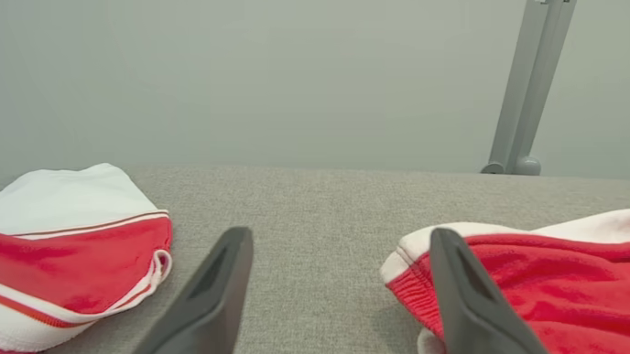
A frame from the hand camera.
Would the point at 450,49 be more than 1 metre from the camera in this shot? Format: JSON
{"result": false}
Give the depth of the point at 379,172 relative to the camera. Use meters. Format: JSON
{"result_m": 0.382}
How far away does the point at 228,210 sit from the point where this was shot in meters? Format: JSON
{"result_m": 0.308}
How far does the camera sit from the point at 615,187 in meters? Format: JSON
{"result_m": 0.354}
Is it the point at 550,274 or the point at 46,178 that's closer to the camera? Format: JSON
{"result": "point at 550,274"}
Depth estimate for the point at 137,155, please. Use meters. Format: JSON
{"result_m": 0.698}
